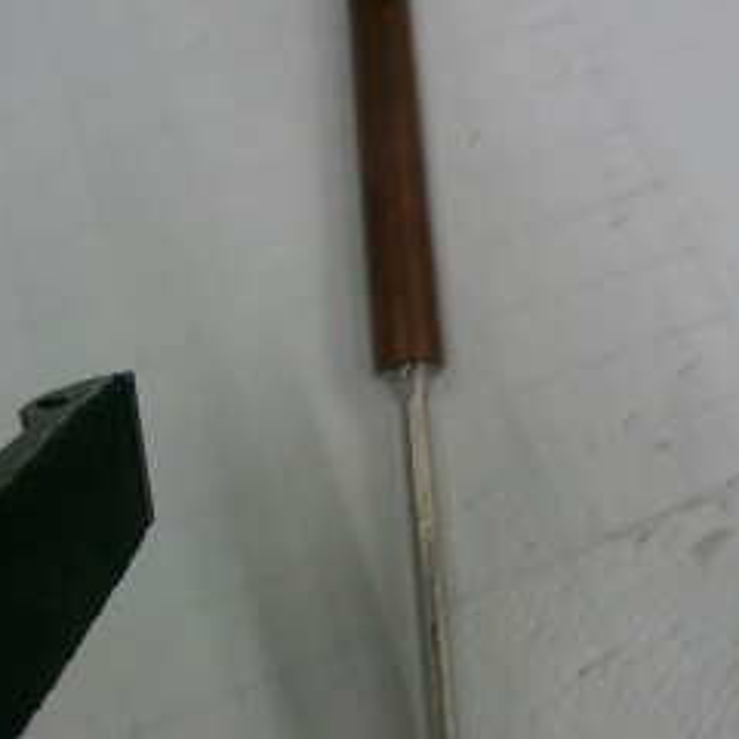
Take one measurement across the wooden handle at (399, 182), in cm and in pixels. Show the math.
Actual size ≈ 1.5 cm
Endpoints: (364, 186), (423, 181)
Size in pixels = √((423 − 364)² + (186 − 181)²) = 59 px
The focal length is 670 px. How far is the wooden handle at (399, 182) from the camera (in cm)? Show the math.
Distance = focal length × actual size ÷ size in pixels = 670 × 1.5 ÷ 59 = 17.0 cm
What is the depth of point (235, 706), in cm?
14.4
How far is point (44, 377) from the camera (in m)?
0.16
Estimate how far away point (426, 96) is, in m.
0.18
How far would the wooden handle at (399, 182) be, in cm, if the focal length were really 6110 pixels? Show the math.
Distance = focal length × actual size ÷ size in pixels = 6110 × 1.5 ÷ 59 = 155.3 cm
